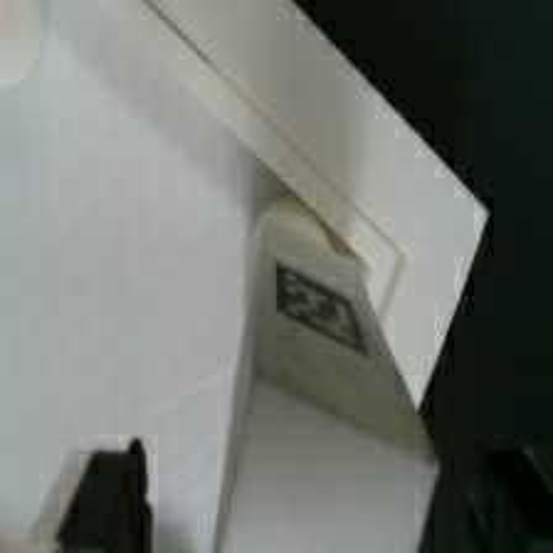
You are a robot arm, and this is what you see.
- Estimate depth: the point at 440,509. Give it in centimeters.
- 17.3 cm
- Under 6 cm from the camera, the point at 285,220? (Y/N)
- N
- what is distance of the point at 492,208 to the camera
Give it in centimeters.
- 15.4 cm
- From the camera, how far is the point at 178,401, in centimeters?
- 15.8 cm
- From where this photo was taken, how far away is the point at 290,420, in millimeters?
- 62 mm
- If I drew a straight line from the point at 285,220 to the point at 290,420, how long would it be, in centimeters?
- 7.8 cm
